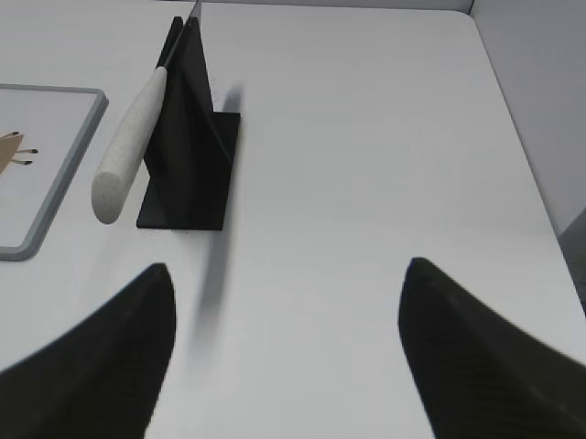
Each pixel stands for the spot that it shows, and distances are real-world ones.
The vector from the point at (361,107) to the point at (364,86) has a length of 4 cm.
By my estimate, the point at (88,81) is 54 cm from the camera.
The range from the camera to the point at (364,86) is 55 cm.
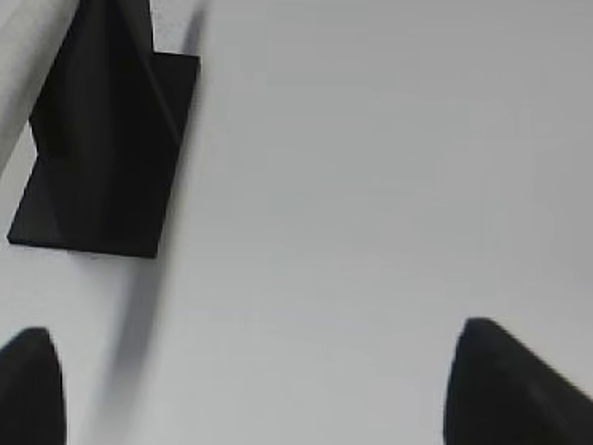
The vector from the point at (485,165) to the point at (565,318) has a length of 11 cm.
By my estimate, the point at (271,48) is 52 cm from the camera.
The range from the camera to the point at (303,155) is 47 cm.
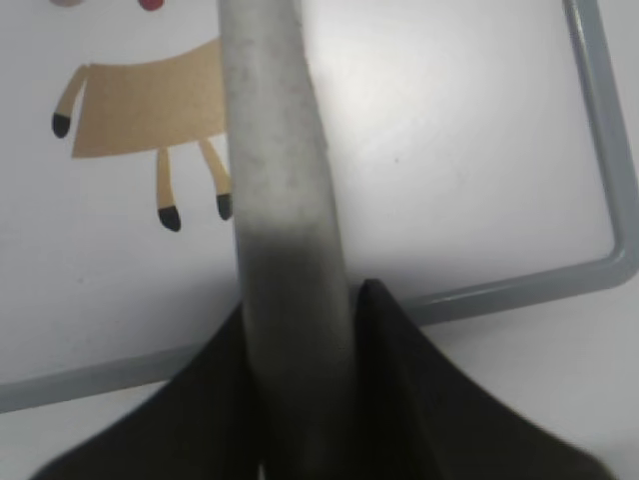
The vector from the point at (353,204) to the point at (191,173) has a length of 4 cm.
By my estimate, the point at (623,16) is 12 cm from the camera.
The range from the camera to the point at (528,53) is 12 cm.
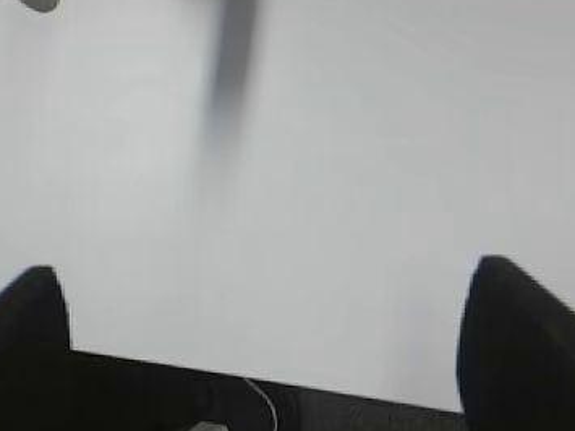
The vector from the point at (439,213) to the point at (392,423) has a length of 85 cm.
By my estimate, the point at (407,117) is 36 cm from the camera.
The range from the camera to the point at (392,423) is 115 cm.
